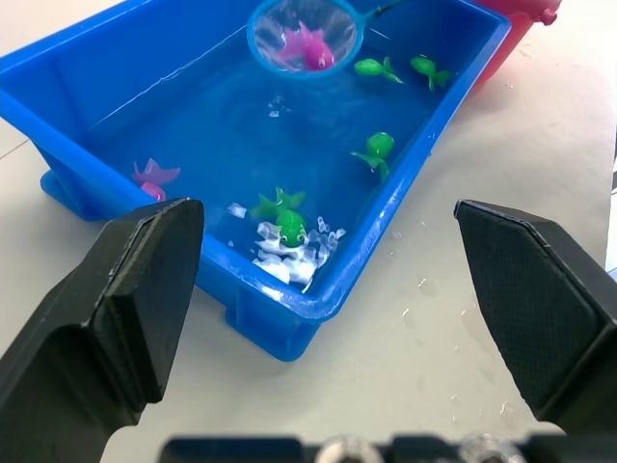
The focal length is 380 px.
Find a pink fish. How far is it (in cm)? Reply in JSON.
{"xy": [303, 42], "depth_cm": 27.2}
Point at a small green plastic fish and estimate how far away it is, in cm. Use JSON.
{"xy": [380, 144], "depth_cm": 27.3}
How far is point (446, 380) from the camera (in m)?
0.219
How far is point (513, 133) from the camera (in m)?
0.359
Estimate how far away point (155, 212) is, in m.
0.075
